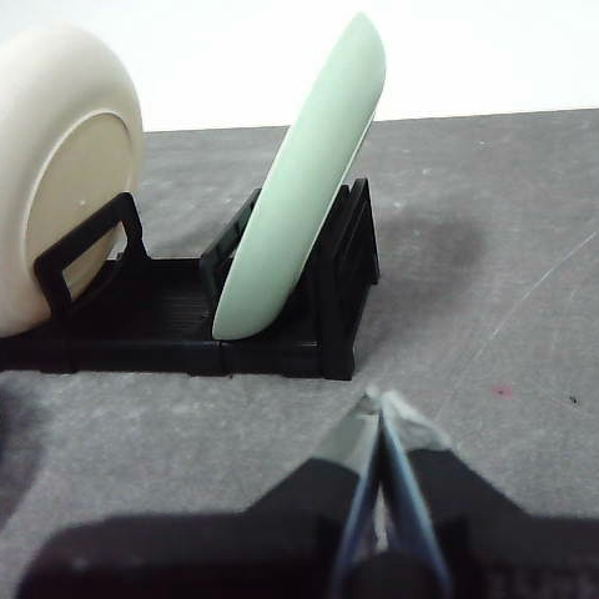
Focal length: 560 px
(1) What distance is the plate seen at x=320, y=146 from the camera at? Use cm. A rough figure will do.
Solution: approximately 24 cm
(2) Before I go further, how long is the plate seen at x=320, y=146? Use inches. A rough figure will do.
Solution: approximately 7 in
